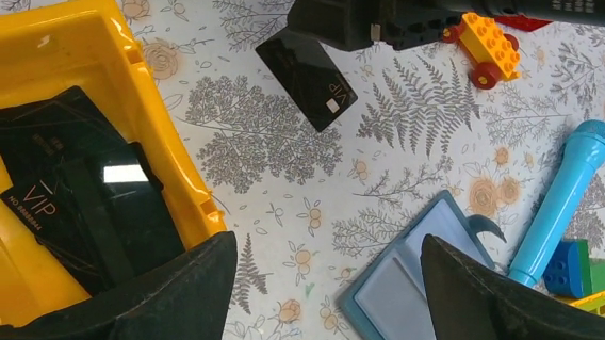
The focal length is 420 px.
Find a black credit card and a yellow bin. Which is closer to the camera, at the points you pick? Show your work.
Black credit card: at (301, 66), depth ≈ 35.0 cm
Yellow bin: at (79, 43), depth ≈ 23.1 cm
Depths: 23.1 < 35.0
Answer: yellow bin
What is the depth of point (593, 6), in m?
0.168
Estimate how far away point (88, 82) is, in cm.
27.2
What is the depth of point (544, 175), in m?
0.490
